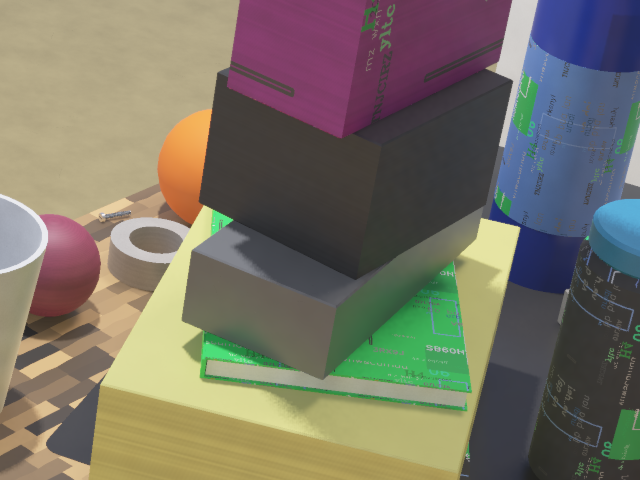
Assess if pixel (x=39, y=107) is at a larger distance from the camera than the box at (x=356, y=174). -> Yes.
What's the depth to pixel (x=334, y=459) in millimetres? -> 909 mm.
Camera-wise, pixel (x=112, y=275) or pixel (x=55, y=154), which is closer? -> Pixel (x=112, y=275).
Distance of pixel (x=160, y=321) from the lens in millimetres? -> 970 mm.
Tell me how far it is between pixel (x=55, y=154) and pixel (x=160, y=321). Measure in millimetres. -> 1755 mm.
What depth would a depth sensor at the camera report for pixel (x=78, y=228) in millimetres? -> 1110 mm.
